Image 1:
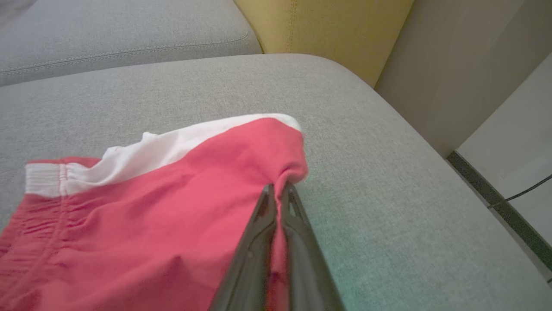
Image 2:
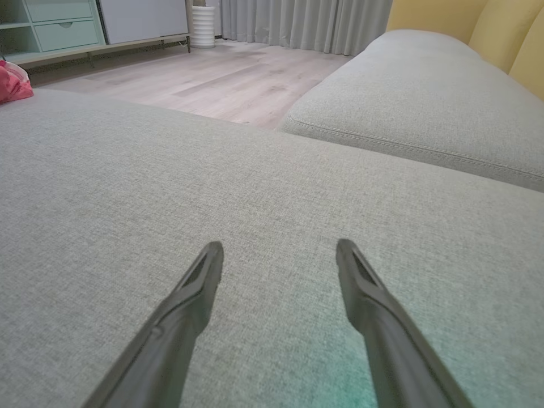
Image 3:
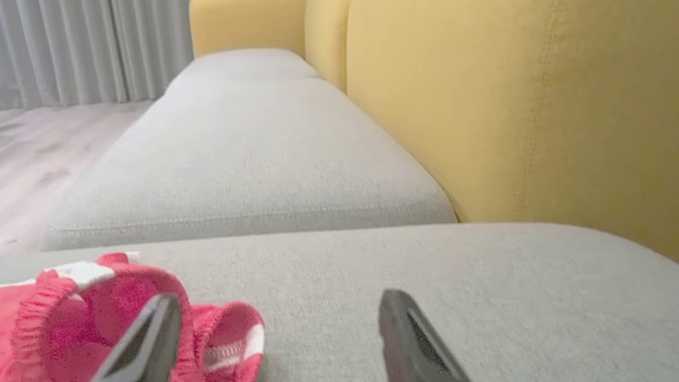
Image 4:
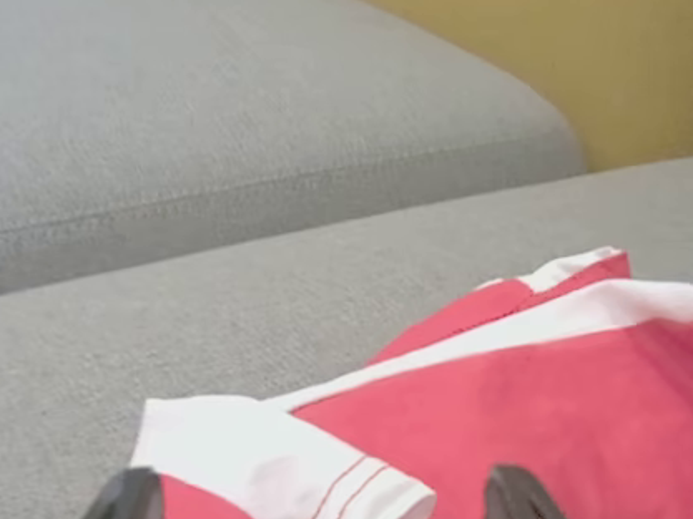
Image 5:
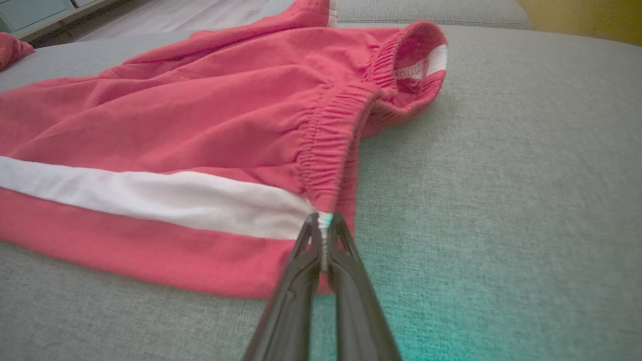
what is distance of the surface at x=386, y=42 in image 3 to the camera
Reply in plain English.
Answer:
About 1.096 m from the camera.
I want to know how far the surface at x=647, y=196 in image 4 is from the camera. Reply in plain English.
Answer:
0.438 m from the camera.
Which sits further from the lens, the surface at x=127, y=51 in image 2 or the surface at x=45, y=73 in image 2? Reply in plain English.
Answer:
The surface at x=127, y=51 in image 2, by depth.
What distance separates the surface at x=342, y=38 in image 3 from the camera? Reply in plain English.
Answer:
About 1.674 m.
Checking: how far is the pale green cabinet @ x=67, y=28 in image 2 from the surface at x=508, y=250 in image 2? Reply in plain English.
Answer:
Roughly 2.392 m in a straight line.
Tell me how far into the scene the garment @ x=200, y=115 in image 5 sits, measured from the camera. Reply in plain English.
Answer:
Somewhere near 0.139 m.
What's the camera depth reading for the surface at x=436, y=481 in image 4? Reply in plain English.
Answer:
Roughly 0.169 m.
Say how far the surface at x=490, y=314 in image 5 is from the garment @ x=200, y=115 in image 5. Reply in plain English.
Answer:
My estimate is 0.170 m.
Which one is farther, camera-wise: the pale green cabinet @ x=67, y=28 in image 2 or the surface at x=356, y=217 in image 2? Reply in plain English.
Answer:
The pale green cabinet @ x=67, y=28 in image 2, it's more distant.
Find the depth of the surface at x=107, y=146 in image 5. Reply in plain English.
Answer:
Maybe 0.143 m.
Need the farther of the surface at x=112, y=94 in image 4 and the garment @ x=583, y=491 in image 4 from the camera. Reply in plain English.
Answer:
I think the surface at x=112, y=94 in image 4.
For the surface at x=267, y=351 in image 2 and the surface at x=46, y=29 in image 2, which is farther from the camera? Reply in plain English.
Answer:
The more distant is the surface at x=46, y=29 in image 2.
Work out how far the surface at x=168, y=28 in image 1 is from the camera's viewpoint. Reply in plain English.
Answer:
I'd say 0.415 m.
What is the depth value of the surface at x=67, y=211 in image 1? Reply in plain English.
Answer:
About 0.130 m from the camera.
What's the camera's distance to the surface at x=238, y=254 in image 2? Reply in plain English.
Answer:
That's 0.144 m.
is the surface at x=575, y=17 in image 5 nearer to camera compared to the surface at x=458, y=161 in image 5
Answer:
No.
